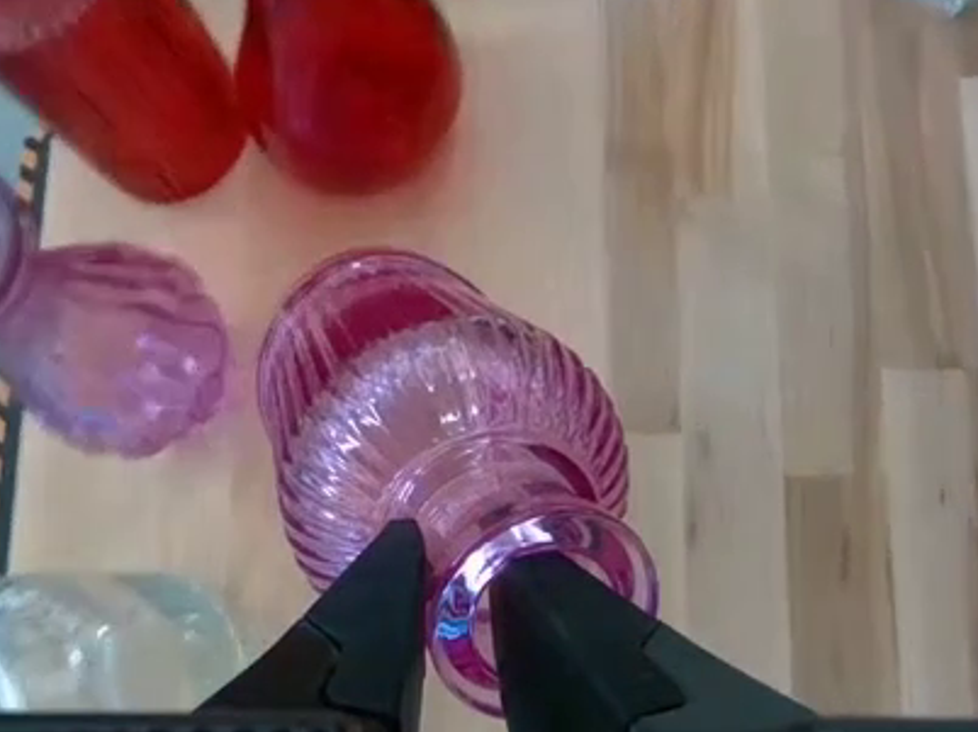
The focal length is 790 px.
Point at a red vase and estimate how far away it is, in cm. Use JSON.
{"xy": [349, 59], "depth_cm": 20.6}
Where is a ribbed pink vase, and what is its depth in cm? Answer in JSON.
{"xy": [441, 417], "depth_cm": 12.1}
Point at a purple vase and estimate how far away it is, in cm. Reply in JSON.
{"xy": [93, 314], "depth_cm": 19.3}
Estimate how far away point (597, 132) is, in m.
0.252
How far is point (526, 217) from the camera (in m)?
0.251
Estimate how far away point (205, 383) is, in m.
0.234
